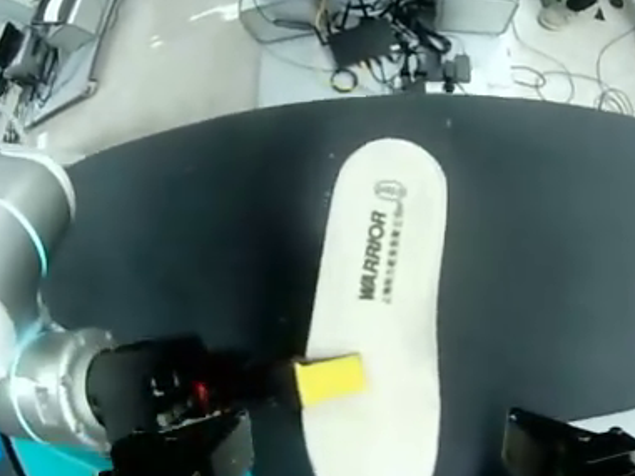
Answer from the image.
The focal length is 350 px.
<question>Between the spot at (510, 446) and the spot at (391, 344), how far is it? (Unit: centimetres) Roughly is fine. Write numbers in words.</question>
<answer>eleven centimetres</answer>
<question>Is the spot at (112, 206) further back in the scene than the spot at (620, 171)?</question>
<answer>yes</answer>
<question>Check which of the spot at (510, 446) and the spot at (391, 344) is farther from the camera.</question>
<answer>the spot at (391, 344)</answer>
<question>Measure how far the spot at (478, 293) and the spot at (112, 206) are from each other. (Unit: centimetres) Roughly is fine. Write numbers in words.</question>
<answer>forty-eight centimetres</answer>
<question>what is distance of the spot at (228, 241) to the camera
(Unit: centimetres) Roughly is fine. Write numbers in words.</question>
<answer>thirty-nine centimetres</answer>
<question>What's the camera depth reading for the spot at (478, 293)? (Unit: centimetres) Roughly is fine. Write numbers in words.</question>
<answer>thirty-three centimetres</answer>
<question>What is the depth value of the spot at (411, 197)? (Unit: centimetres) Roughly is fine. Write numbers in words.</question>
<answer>twenty centimetres</answer>
